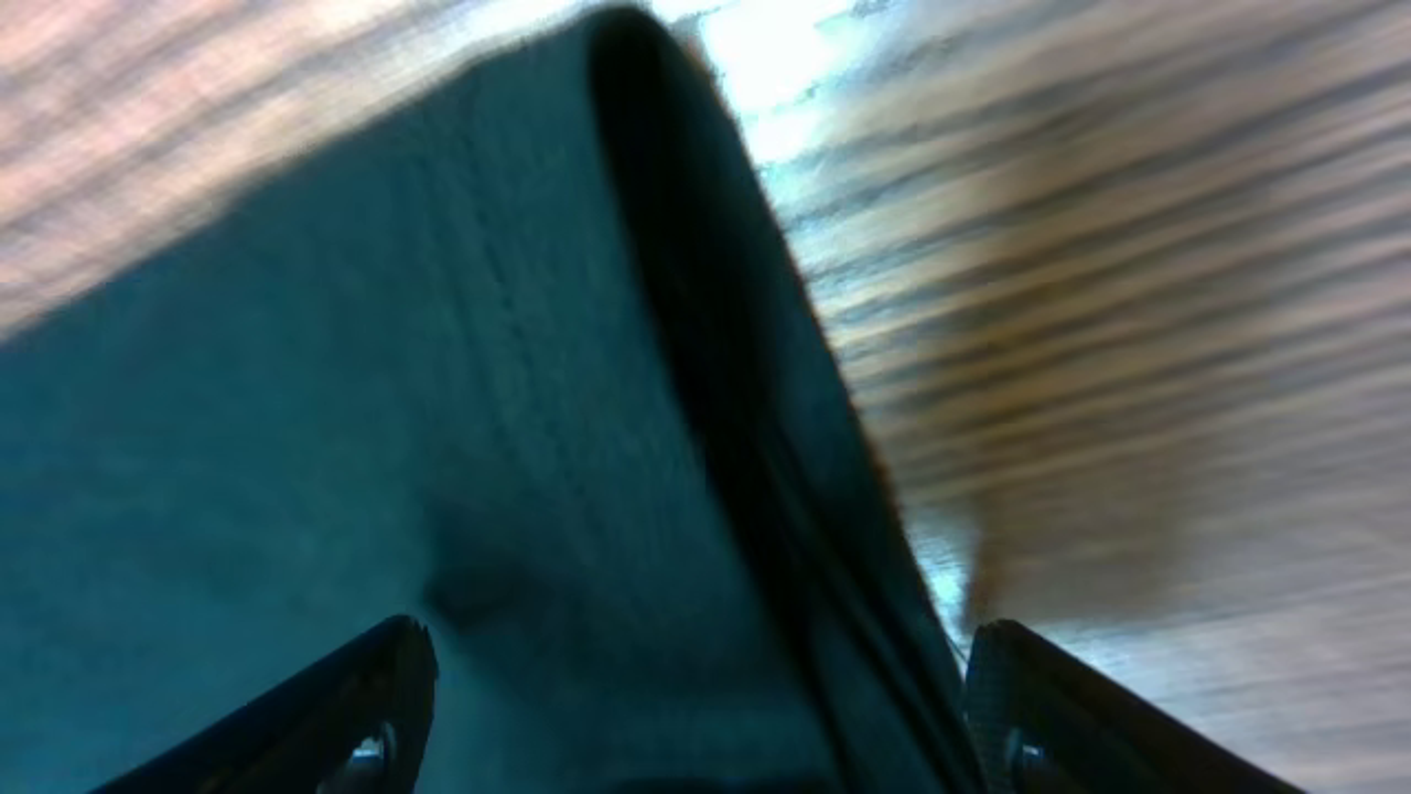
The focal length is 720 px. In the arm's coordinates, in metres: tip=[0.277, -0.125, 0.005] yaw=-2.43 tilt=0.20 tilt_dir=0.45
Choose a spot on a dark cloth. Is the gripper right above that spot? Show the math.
Dark cloth: at (349, 426)
Spot straight below the gripper: (716, 594)
Gap right in the picture: about -0.059 m
Gap up in the picture: about 0.022 m
Picture right, in the arm's axes = (cos(yaw), sin(yaw)) = (cos(-2.43), sin(-2.43)) = (-0.757, -0.653)
Picture up, in the arm's axes = (-sin(yaw), cos(yaw)) = (0.653, -0.757)
Move = gap right * picture right + gap up * picture up = -0.059 * (-0.757, -0.653) + 0.022 * (0.653, -0.757) = (0.059, 0.022) m
Goal = tip + move = (0.277, -0.125) + (0.059, 0.022) = (0.336, -0.103) m
Distance to move = sqrt(0.059^2 + 0.022^2) = 0.063 m
Lined up (within 0.02 m)? 0.063 >= 0.02, so no
